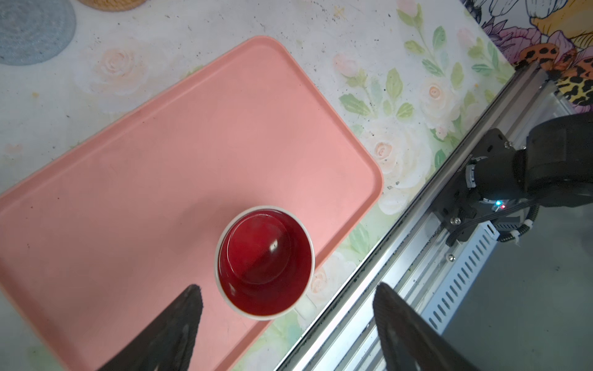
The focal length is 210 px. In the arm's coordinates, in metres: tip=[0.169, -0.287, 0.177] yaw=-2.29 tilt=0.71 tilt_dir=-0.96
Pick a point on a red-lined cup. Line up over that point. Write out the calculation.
Red-lined cup: at (264, 264)
Where the gripper would land: (260, 256)
Gap right in the image ~ 0.004 m
Gap up in the image ~ -0.008 m
Image right, in the arm's axes = (cos(yaw), sin(yaw)) = (cos(-2.29), sin(-2.29)) = (-0.659, -0.752)
Image up, in the arm's axes = (-sin(yaw), cos(yaw)) = (0.752, -0.659)
Move = gap right * image right + gap up * image up = 0.004 * (-0.659, -0.752) + (-0.008) * (0.752, -0.659) = (-0.009, 0.002) m
Goal = tip + move = (0.169, -0.287) + (-0.009, 0.002) = (0.160, -0.285) m
Distance to move = sqrt((-0.009)**2 + 0.002**2) = 0.009 m
Lined up before moving (within 0.02 m)? 0.009 < 0.02, so yes
